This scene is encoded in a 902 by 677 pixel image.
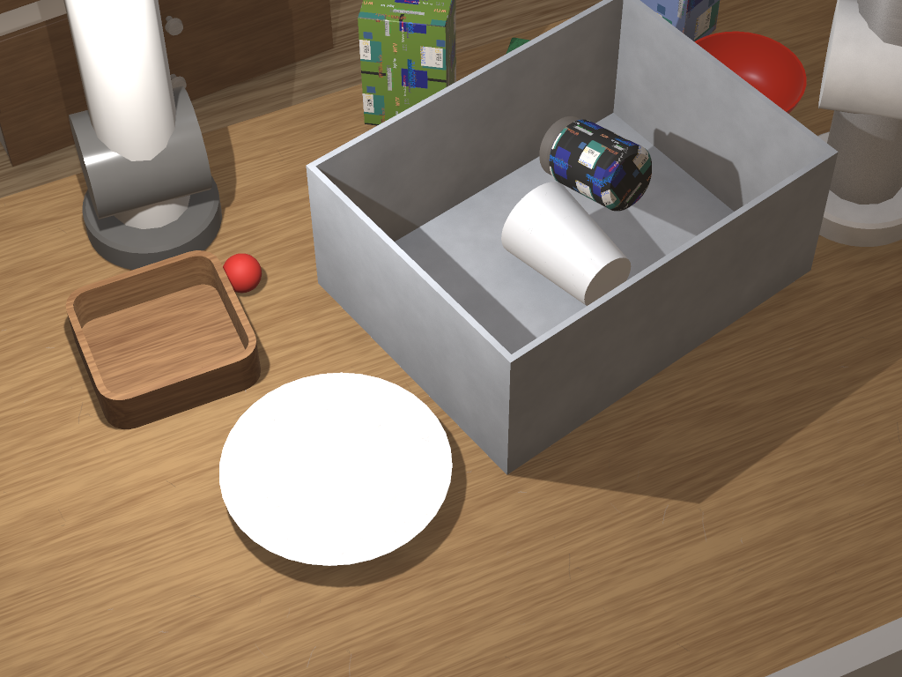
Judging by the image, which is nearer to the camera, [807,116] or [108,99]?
[108,99]

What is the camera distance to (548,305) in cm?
176.5

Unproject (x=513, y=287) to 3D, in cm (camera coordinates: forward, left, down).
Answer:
(178.0, -6.2, -5.1)

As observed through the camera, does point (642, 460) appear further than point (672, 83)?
No

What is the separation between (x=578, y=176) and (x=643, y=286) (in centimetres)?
18.5

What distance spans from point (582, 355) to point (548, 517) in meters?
0.152

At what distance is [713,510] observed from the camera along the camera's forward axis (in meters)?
1.616

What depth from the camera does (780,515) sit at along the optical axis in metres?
1.612

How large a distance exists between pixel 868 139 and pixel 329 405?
23.17 inches

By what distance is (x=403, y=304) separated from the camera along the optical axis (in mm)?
1635

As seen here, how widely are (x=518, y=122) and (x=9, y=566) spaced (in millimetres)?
677

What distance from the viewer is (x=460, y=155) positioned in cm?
179.8

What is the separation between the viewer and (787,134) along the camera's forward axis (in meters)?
1.701

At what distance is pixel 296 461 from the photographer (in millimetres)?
1649

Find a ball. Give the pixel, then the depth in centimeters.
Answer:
[243, 272], 175.3 centimeters

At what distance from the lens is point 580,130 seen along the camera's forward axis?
1.732 metres

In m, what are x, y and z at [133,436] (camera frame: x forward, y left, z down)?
(1.673, 0.300, 0.093)

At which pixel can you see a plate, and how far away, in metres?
(336, 469), 1.643 metres

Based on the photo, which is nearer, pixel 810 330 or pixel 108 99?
pixel 108 99
